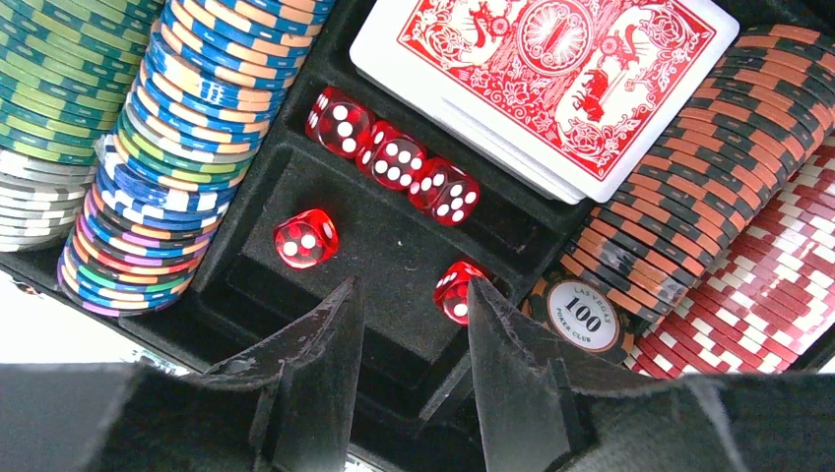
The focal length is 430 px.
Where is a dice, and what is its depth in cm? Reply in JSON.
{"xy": [444, 194], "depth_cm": 13.7}
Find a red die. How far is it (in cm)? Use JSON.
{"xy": [305, 238], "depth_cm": 14.9}
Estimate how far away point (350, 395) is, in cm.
11.3
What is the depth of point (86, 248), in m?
0.13
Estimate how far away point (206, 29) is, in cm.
11.2
